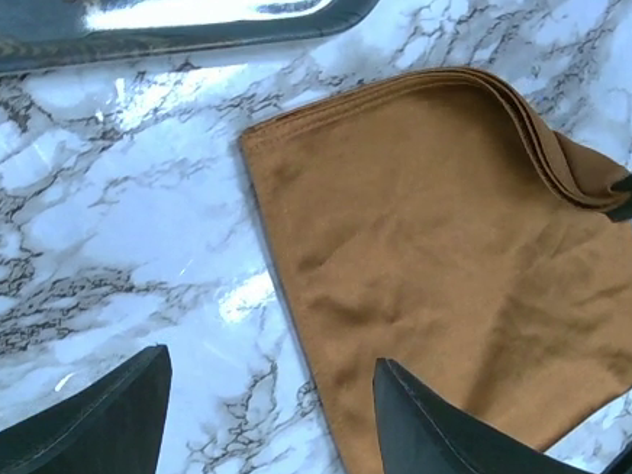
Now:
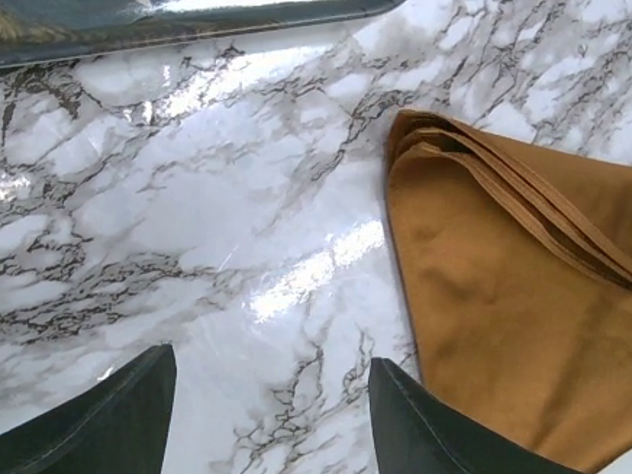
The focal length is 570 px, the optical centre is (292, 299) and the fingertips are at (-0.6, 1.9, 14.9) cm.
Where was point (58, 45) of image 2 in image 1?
[6, 59]
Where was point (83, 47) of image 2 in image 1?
[32, 61]
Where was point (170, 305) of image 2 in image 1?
[122, 320]
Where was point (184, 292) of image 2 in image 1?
[137, 307]
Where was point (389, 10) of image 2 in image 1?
[345, 30]
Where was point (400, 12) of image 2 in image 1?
[356, 32]
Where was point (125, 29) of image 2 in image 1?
[76, 43]
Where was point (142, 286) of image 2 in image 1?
[93, 301]
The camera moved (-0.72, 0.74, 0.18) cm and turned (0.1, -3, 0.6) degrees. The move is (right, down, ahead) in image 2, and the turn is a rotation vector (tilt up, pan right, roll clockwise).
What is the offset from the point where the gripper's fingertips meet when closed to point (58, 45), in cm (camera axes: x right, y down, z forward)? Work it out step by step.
Match in image 1: (6, 59)
Lens distortion: small
With the camera's turn undone = (6, 59) rotated by (-0.1, 3, -0.6) degrees = (40, 69)
Disparity in y = 69 − 45 = 24 px
Pixels from centre = 69 − 299 = -230 px
Depth = (focal length × move down − pixels from centre × move ahead) ÷ disparity = (570 × 0.74 − (-230) × 0.18) ÷ 24 = (421.8 − (-41.4)) ÷ 24 = 463.2 ÷ 24 = 19.3 cm
Right of the camera = (x − centre x) × depth ÷ focal length = (58 − 292) × 19.3 ÷ 570 = -7.9 cm
Down from the camera = (y − centre y) × depth ÷ focal length = (45 − 299) × 19.3 ÷ 570 = -8.6 cm
Offset = (right, down, depth) − fingertips = (-7.9, -8.6, 19.3) − (-0.6, 1.9, 14.9) = (-7.3, -10.5, 4.4) cm
Between the fingers? no
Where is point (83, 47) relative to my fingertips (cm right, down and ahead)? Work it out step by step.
Match in image 1: (32, 61)
Lens distortion: small
With the camera's turn undone = (32, 61) rotated by (-0.1, 3, -0.6) degrees = (65, 70)
Disparity in y = 70 − 47 = 23 px
Pixels from centre = 70 − 299 = -229 px
Depth = (focal length × move down − pixels from centre × move ahead) ÷ disparity = (570 × 0.74 − (-229) × 0.18) ÷ 23 = (421.8 − (-41.22)) ÷ 23 = 463.02 ÷ 23 = 20.1 cm
Right of the camera ≈ -7.5 cm
Down from the camera ≈ -9.0 cm
Offset = (right, down, depth) − fingertips = (-7.5, -9.0, 20.1) − (-0.6, 1.9, 14.9) = (-6.9, -10.9, 5.2) cm
Between the fingers? no
